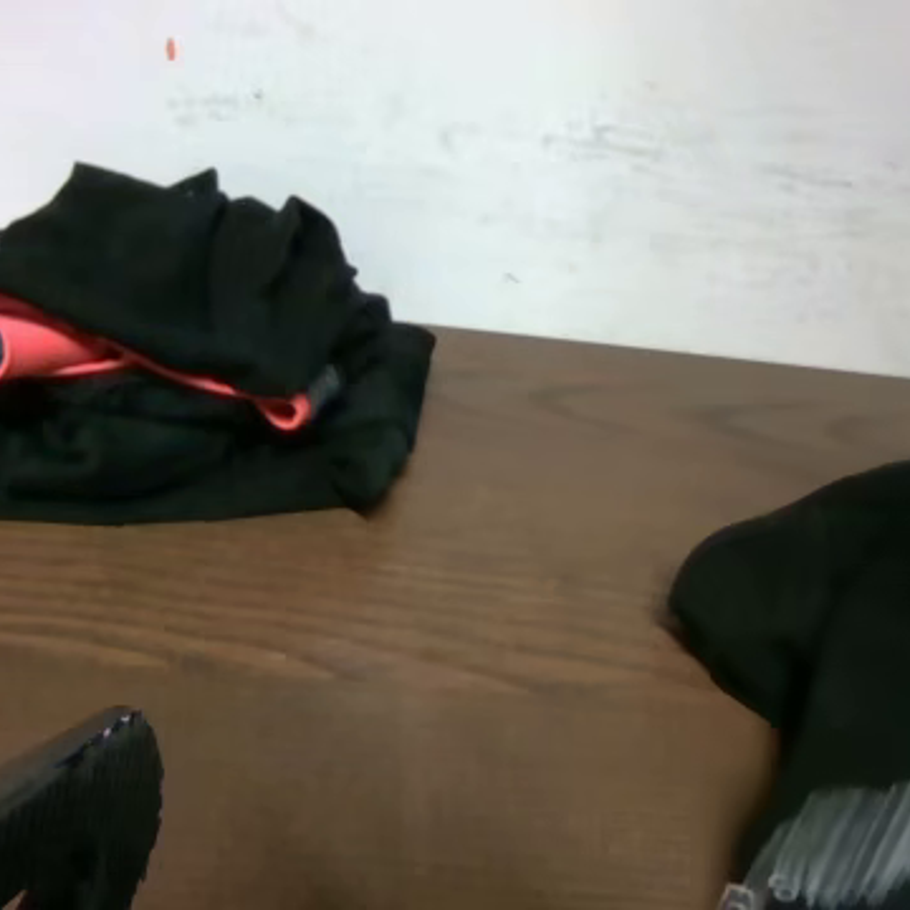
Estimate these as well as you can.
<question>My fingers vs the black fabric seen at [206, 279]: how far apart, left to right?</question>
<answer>Left 5.8 in</answer>
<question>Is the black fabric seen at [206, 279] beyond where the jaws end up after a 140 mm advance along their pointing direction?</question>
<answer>Yes</answer>
